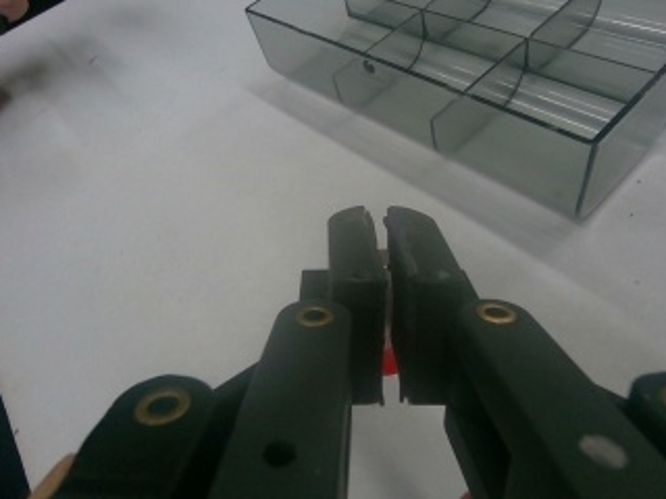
Tell me how far into the scene the surface at column 592, row 306 sits, measured from the camera.
Answer:
About 14.0 cm.
Which one is closer to the lens, the surface at column 240, row 335 or the surface at column 90, row 186, in this image?
Answer:
The surface at column 240, row 335.
is the surface at column 610, row 333 nearer to camera compared to the surface at column 240, row 215
(Y/N)
Answer:
Y.
What's the range from the camera to the surface at column 510, row 119?
Answer:
About 13.7 cm.
